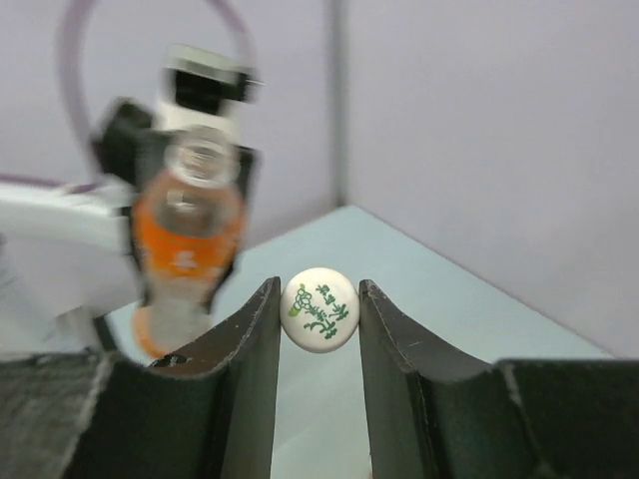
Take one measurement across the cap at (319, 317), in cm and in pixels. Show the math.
Physical size: about 3.0 cm
Edge pixels: (319, 267), (319, 352)
Size in pixels = 352 - 267 = 85 px
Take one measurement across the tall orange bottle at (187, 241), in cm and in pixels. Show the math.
Physical size: about 5.3 cm
Edge pixels: (137, 241), (238, 241)
Size in pixels = 238 - 137 = 101 px
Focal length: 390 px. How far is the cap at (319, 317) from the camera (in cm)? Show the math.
Depth = focal length * physical size / size in pixels = 390 * 3.0 / 85 = 13.8 cm
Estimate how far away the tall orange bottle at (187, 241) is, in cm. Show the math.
Depth = focal length * physical size / size in pixels = 390 * 5.3 / 101 = 20.5 cm
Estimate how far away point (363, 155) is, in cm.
103.8
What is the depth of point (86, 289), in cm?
85.1
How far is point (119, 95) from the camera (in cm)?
71.9
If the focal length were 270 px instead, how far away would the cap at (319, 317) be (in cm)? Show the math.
Depth = focal length * physical size / size in pixels = 270 * 3.0 / 85 = 9.5 cm
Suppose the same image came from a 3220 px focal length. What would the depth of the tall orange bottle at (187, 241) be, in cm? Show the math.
Depth = focal length * physical size / size in pixels = 3220 * 5.3 / 101 = 169.0 cm
